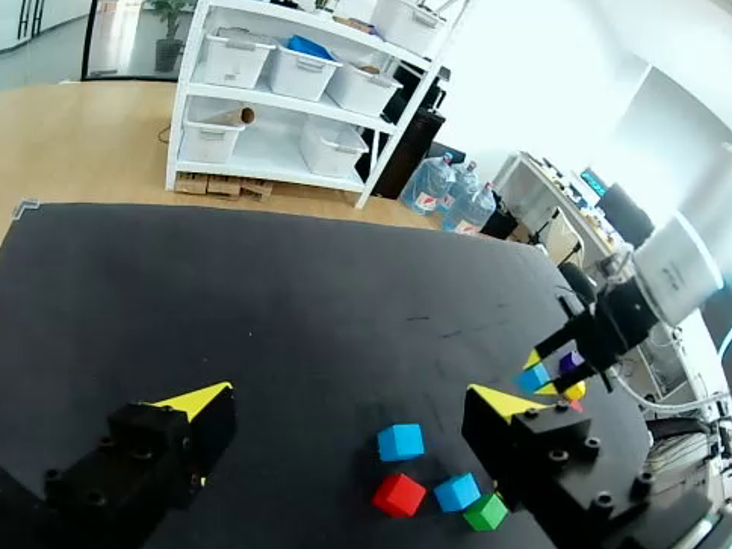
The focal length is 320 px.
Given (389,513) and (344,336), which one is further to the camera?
(344,336)

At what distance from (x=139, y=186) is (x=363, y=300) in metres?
1.458

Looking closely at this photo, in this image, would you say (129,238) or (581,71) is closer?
(129,238)

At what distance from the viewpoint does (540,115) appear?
7.561ft

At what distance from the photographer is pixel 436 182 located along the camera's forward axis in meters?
2.025

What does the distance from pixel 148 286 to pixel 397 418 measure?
0.936ft

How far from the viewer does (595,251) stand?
2413mm

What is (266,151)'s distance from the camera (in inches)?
61.78

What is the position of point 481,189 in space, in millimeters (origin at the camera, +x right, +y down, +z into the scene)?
(802, -580, 2042)

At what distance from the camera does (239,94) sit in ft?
3.593

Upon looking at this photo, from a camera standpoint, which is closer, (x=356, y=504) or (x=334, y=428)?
(x=356, y=504)

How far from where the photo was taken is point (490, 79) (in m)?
2.002

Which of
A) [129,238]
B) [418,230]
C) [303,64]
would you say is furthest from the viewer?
[303,64]

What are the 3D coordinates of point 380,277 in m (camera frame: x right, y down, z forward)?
(0.020, 0.004, 0.435)

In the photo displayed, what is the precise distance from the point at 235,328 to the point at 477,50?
8.132ft

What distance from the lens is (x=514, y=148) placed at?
99.89 inches

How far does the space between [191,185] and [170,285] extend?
134.0 centimetres

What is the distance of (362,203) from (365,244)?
4.844 feet

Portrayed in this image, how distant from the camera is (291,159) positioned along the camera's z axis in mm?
1627

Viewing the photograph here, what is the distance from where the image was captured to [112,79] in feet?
5.701

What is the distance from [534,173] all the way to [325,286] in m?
2.994

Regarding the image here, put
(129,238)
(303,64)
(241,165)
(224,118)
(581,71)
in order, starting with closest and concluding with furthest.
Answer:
(129,238)
(303,64)
(224,118)
(241,165)
(581,71)

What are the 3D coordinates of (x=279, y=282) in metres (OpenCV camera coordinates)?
(-0.098, 0.009, 0.351)
